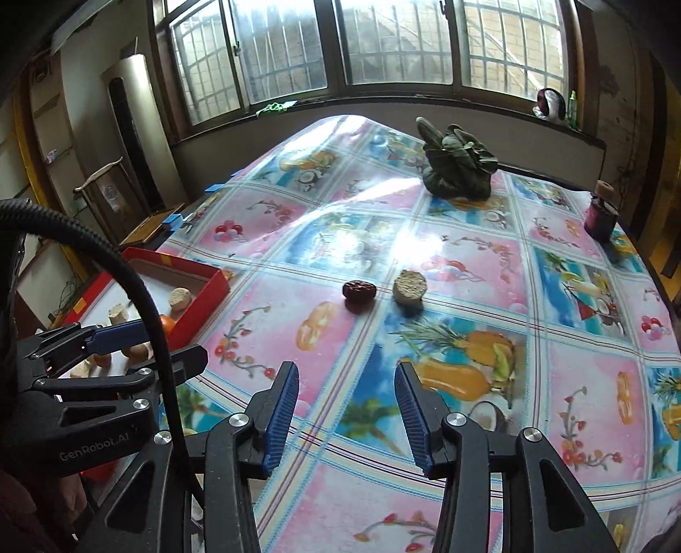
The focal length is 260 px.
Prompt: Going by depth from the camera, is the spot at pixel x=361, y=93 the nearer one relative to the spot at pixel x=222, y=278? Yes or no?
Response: No.

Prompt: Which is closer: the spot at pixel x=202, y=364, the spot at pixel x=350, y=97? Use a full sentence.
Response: The spot at pixel x=202, y=364 and the spot at pixel x=350, y=97 differ in depth, and the closer of them is the spot at pixel x=202, y=364.

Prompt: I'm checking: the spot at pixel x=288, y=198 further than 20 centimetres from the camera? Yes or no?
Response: Yes.

